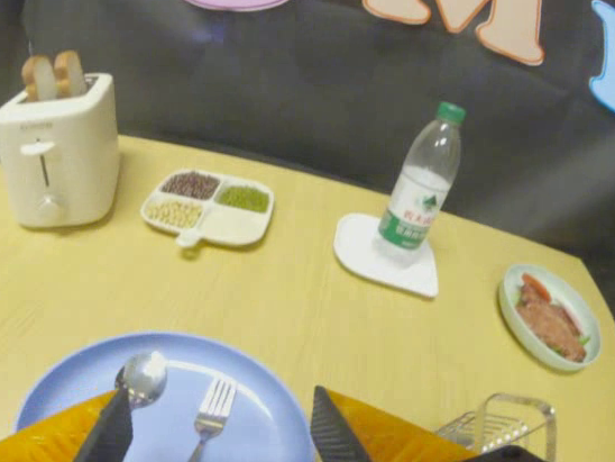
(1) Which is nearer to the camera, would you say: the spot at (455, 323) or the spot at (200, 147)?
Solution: The spot at (455, 323)
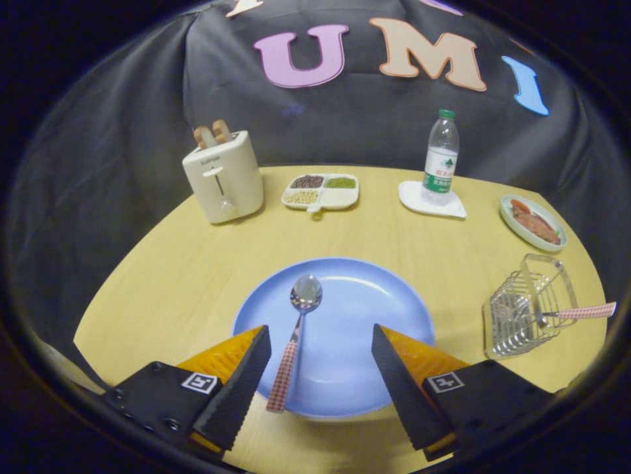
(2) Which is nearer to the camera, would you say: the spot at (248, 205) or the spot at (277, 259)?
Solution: The spot at (277, 259)
